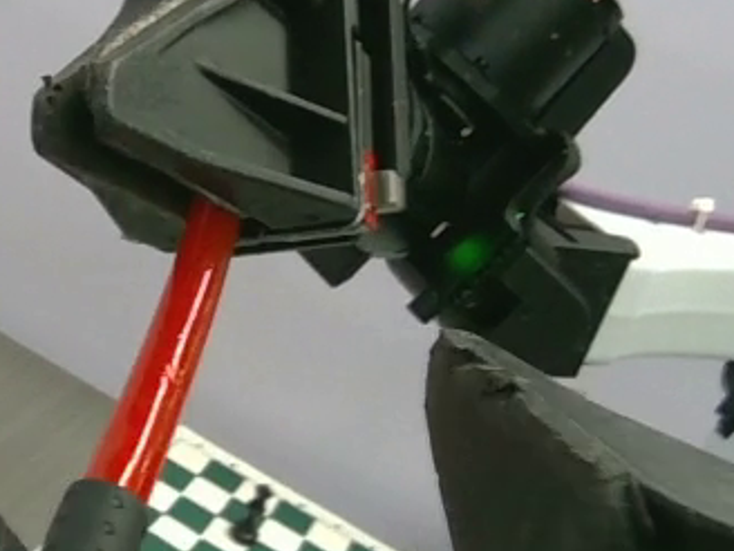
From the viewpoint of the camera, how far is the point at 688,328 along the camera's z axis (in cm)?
42.6

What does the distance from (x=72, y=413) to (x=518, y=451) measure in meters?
0.839

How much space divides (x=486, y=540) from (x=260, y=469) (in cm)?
88.0

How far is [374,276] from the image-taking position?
2.976 ft

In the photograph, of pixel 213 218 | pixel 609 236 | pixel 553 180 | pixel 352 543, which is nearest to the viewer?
pixel 213 218

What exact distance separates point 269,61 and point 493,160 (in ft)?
0.427

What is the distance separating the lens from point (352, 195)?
0.231 metres

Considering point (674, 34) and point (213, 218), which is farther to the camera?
point (674, 34)

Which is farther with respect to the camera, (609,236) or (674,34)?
(674,34)

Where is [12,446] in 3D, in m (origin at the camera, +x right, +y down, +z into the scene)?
(-0.310, 0.151, 0.815)

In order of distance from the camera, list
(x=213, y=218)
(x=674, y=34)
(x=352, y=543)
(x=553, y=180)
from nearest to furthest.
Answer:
(x=213, y=218) → (x=553, y=180) → (x=674, y=34) → (x=352, y=543)

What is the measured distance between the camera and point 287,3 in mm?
240

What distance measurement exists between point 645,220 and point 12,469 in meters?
0.577

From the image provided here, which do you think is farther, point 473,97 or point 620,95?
point 620,95

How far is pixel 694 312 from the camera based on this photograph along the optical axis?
1.388 feet

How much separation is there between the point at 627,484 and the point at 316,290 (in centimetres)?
83.4

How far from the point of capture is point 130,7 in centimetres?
23.1

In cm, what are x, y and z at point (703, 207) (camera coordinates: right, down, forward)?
(14.4, -3.1, 45.6)

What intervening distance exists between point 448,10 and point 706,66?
54.4 cm

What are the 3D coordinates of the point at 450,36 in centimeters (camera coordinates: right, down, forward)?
(2.6, -7.7, 31.9)

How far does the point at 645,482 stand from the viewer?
0.091 meters

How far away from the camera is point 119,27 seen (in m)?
0.215

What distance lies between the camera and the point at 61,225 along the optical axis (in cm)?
96.1
